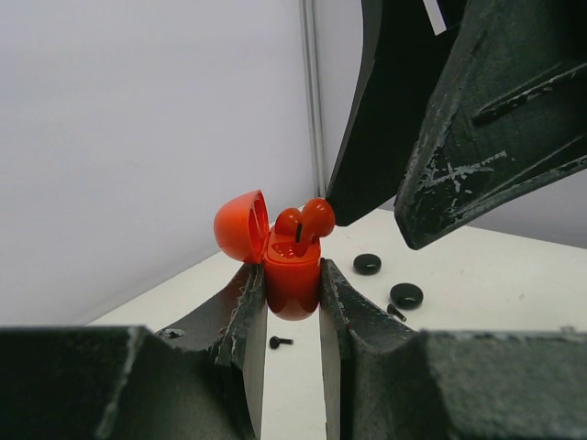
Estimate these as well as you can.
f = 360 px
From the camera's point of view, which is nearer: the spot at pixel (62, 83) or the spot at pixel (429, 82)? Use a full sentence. Of the spot at pixel (62, 83) and the spot at pixel (429, 82), the camera is closer to the spot at pixel (429, 82).
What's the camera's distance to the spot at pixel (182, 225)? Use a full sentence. Seen from the camera, the spot at pixel (182, 225) lies at a depth of 71.1 cm.
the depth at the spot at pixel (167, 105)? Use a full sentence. The camera's distance to the spot at pixel (167, 105) comes out to 64.0 cm.
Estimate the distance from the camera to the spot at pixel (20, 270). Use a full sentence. The scene depth at the spot at pixel (20, 270) is 52.0 cm.
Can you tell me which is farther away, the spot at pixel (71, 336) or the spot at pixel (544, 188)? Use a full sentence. Between the spot at pixel (71, 336) and the spot at pixel (544, 188), the object deeper in the scene is the spot at pixel (544, 188).
